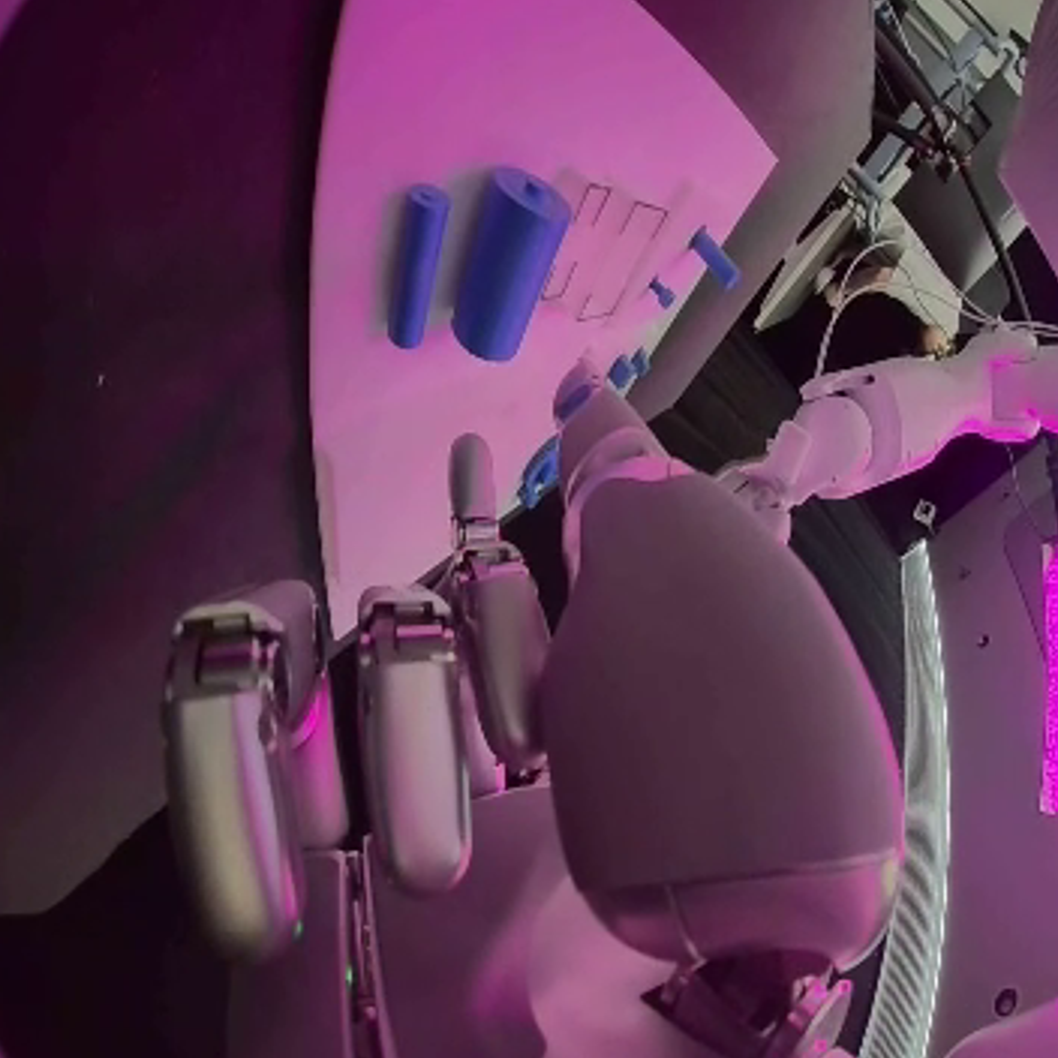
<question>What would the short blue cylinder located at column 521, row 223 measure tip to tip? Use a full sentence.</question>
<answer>The longest visible dimension of the short blue cylinder located at column 521, row 223 is 5.8 centimetres.</answer>
